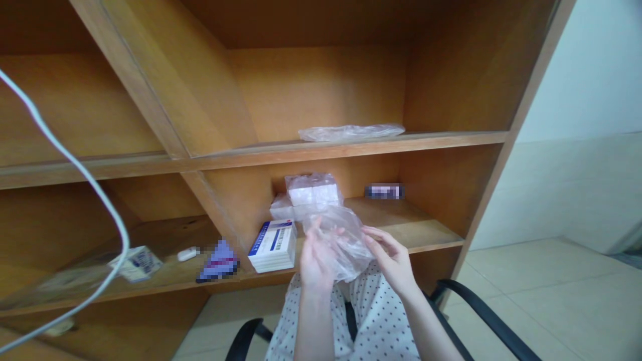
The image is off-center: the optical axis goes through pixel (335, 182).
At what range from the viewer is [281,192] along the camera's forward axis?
0.637m

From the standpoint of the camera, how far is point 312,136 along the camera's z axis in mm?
349

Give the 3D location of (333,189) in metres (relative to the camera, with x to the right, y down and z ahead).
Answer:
(-0.005, 0.028, 0.516)

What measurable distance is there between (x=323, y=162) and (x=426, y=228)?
44.8 cm

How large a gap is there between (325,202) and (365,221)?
15.6 cm

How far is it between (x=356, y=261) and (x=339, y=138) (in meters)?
0.324

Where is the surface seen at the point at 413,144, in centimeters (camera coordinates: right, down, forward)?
(12.9, -8.2, 26.5)

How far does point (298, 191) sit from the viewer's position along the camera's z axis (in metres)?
0.498

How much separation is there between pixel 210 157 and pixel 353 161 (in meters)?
0.483

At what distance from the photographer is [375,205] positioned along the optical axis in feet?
2.110

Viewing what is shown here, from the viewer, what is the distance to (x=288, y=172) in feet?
2.030

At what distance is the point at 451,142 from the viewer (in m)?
0.278

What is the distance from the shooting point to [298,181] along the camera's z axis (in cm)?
52.6

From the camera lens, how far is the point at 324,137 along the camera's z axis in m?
0.349

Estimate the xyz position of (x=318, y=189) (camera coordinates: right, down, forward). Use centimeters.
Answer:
(-4.9, 2.9, 51.0)

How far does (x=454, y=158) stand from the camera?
398mm

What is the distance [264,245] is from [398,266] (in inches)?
10.88

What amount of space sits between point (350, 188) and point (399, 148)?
444 mm
